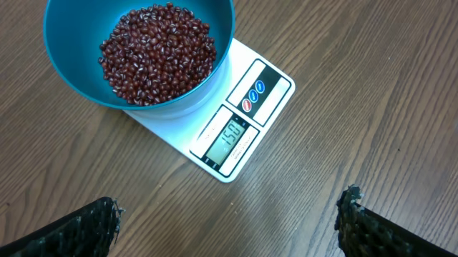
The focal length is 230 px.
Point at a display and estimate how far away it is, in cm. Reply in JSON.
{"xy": [225, 143], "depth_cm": 26.9}
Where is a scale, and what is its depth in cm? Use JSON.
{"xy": [213, 125], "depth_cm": 26.9}
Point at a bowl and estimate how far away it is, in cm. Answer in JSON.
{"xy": [81, 21], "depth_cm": 23.2}
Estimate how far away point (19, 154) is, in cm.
27.9
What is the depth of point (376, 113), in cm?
30.0
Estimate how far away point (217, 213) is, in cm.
27.1
